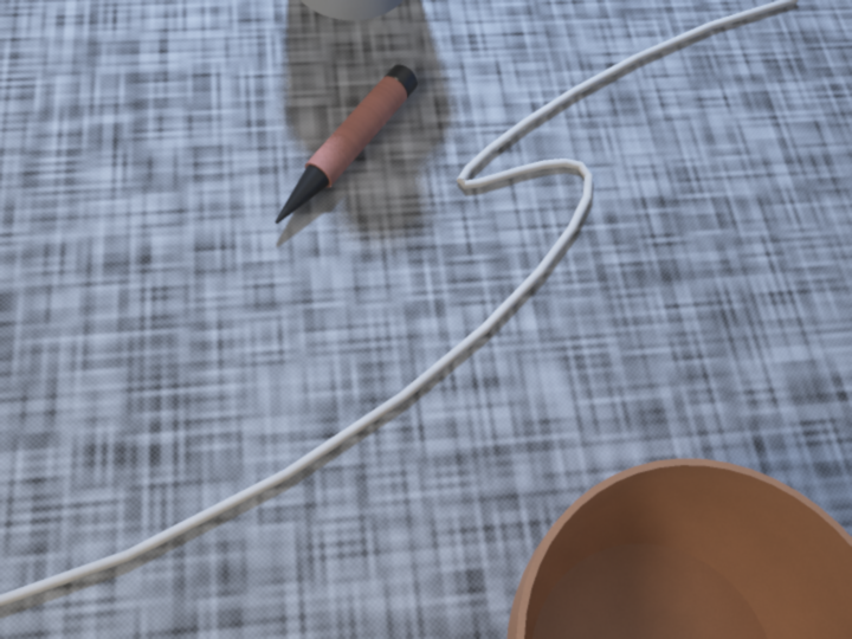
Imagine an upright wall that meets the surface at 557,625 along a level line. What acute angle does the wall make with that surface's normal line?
0°
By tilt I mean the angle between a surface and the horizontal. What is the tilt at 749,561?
69°
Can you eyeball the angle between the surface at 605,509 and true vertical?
12°
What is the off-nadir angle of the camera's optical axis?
26°
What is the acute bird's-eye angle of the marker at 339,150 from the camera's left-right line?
57°
